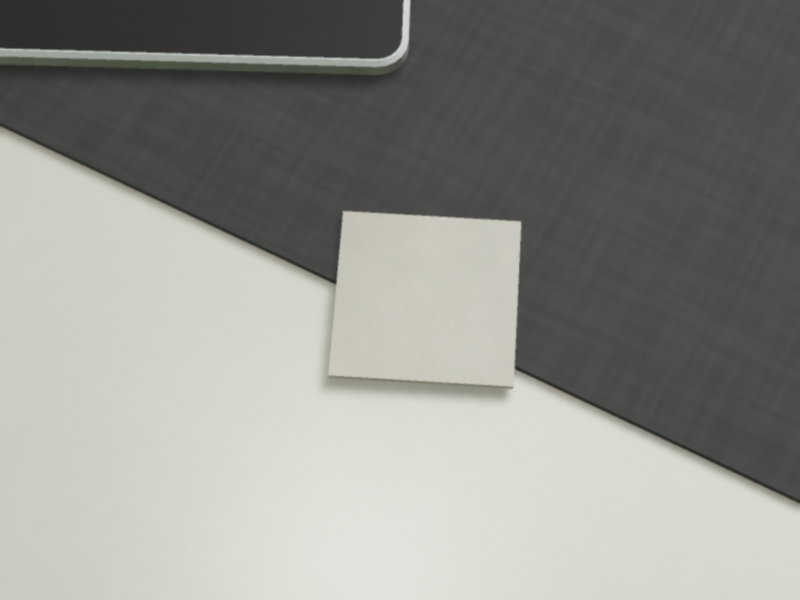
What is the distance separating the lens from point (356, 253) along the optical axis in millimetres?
596

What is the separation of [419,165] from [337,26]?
5.5cm

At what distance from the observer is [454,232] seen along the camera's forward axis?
23.57 inches

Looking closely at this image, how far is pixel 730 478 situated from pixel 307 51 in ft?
0.637

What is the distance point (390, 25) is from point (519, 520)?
6.78 inches

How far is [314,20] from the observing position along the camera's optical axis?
625mm

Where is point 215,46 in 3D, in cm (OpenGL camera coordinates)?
(-6.1, 8.3, -62.1)

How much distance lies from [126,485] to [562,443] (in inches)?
5.21

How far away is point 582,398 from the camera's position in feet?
1.896

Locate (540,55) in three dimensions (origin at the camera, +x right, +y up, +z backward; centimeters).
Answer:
(4.7, 8.1, -62.9)

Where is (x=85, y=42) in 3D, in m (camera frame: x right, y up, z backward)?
(-0.103, 0.085, -0.622)

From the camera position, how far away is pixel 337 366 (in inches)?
22.81

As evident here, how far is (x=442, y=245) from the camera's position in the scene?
0.597 m

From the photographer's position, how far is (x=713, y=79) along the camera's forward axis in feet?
2.049

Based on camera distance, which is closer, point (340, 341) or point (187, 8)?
point (340, 341)

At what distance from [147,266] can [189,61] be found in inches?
2.82

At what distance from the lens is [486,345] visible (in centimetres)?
58.2

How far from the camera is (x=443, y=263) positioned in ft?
1.949

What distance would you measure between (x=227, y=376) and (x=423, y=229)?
0.078 meters
